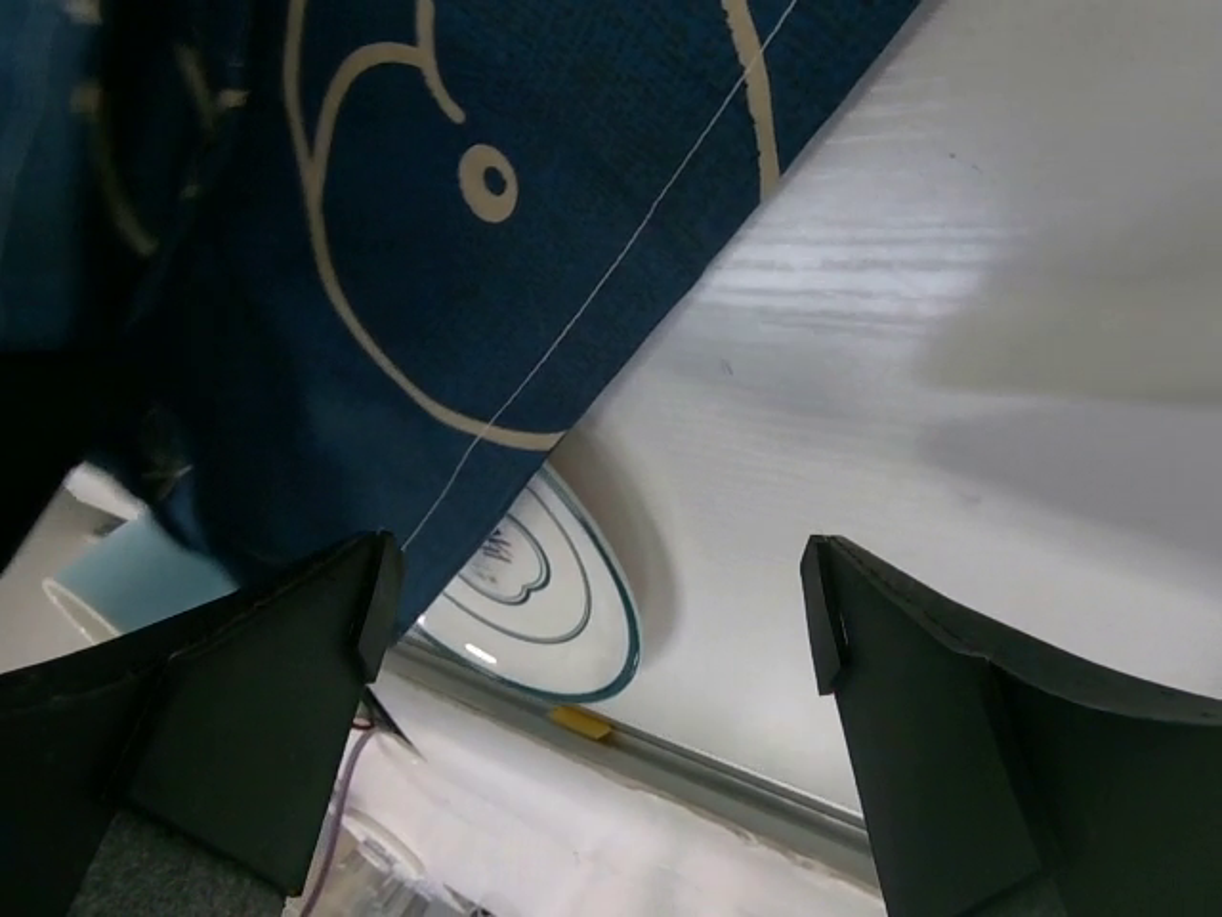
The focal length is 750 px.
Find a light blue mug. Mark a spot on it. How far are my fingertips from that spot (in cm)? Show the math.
Where the fingertips would meet: pixel (598, 549), depth ≈ 14.9 cm
Light blue mug: pixel (134, 581), depth ≈ 30.5 cm
Ahead = object depth - fingertip depth = 30.5 - 14.9 = 15.6 cm
Right of the fingertips ≈ -19.7 cm
Down from the fingertips ≈ 3.4 cm
Straight-line distance = √(ahead² + right² + down²) = √(15.6² + (-19.7)² + 3.4²) = 25.4 cm
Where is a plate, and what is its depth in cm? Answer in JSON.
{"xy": [537, 612], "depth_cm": 31.1}
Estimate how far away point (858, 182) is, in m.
0.139
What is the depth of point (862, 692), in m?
0.120
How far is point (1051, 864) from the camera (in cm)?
6.8
